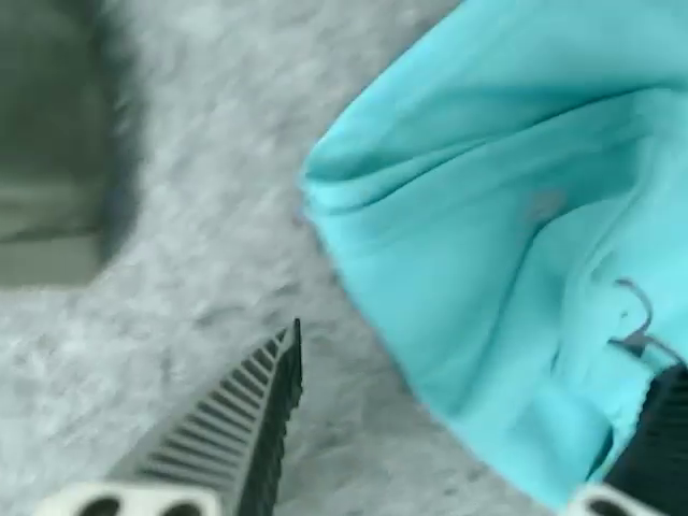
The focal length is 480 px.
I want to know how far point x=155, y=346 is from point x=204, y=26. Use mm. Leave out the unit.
122
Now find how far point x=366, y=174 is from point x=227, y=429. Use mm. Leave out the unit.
103
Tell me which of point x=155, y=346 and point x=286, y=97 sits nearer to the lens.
point x=286, y=97
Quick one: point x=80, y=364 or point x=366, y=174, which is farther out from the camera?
point x=80, y=364
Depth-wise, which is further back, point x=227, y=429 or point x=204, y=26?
point x=204, y=26
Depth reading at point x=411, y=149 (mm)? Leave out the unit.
168
